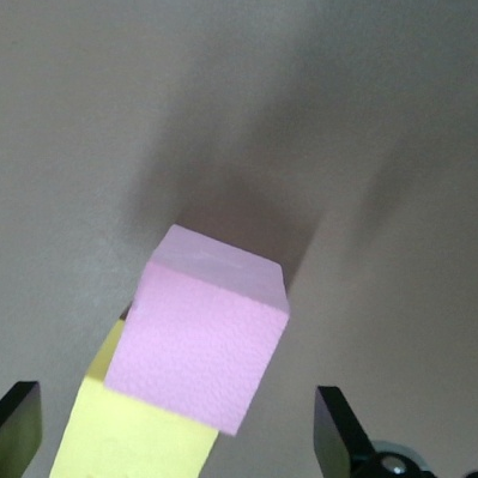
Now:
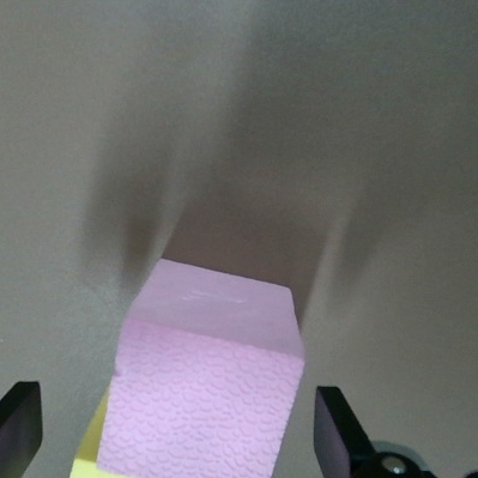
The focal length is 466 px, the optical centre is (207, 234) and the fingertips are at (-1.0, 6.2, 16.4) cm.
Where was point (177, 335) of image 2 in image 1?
[189, 281]
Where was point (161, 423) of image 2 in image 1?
[163, 353]
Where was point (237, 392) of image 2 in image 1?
[230, 335]
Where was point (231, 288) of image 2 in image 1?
[233, 256]
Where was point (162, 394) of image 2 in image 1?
[168, 329]
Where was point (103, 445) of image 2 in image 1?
[112, 367]
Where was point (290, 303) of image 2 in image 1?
[280, 275]
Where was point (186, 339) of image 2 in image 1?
[195, 285]
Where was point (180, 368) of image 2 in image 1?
[187, 309]
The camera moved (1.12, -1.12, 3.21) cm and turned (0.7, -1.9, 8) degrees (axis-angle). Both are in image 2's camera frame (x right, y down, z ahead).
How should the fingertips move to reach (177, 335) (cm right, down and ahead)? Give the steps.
In image 1: (189, 281)
Lens distortion: small
Corrected for the turn = (189, 281) rotated by (-0.7, 1.9, -8) degrees = (212, 288)
Disparity in y = 288 - 335 = -47 px
Pixels from centre = 288 - 234 = 54 px
Depth = (focal length × move down - pixels from centre × move ahead) / disparity = (466 × (-1.12) - 54 × 3.21) / (-47) = (-521.92 - 173.34) / (-47) = -695.26 / (-47) = 14.8 cm
Right of the camera = (x - centre x) × depth / focal length = (177 - 207) × 14.8 / 466 = -1.0 cm
Down from the camera = (y - centre y) × depth / focal length = (335 - 234) × 14.8 / 466 = 3.2 cm
From the fingertips = (right, down, depth) - fingertips = (-1.0, 3.2, 14.8) - (-1.0, 6.2, 16.4) = (0.0, -3.0, -1.6) cm
Would the fingertips close on that exact spot? no
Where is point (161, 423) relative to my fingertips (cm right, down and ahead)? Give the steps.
In image 1: (163, 353)
Lens distortion: small
Corrected for the turn = (163, 353) rotated by (-0.7, 1.9, -8) degrees = (196, 363)
Disparity in y = 363 - 423 = -60 px
Pixels from centre = 363 - 234 = 129 px
Depth = (focal length × move down - pixels from centre × move ahead) / disparity = (466 × (-1.12) - 129 × 3.21) / (-60) = (-521.92 - 414.09) / (-60) = -936.01 / (-60) = 15.6 cm
Right of the camera = (x - centre x) × depth / focal length = (161 - 207) × 15.6 / 466 = -1.5 cm
Down from the camera = (y - centre y) × depth / focal length = (423 - 234) × 15.6 / 466 = 6.3 cm
From the fingertips = (right, down, depth) - fingertips = (-1.5, 6.3, 15.6) - (-1.0, 6.2, 16.4) = (-0.5, 0.1, -0.8) cm
Would the fingertips close on that exact spot? yes
